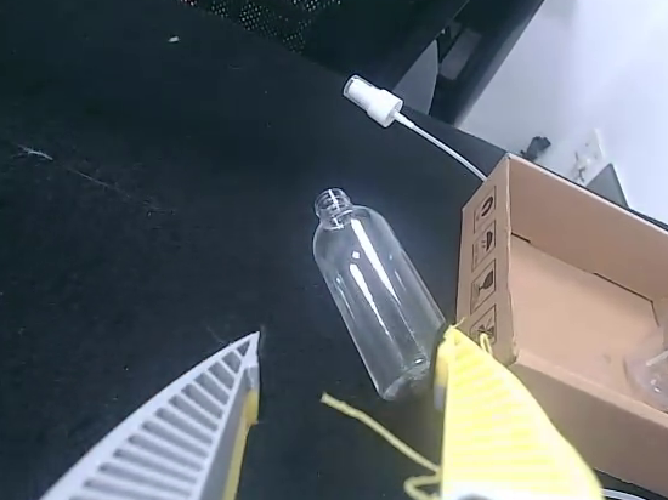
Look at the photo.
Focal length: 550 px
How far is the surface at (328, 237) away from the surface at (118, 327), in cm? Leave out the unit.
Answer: 10.2
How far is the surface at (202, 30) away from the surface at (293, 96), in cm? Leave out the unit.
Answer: 8.5
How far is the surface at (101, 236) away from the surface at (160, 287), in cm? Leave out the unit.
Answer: 3.8
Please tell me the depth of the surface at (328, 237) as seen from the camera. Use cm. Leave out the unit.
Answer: 26.6
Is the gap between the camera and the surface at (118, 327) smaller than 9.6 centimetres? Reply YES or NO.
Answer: NO
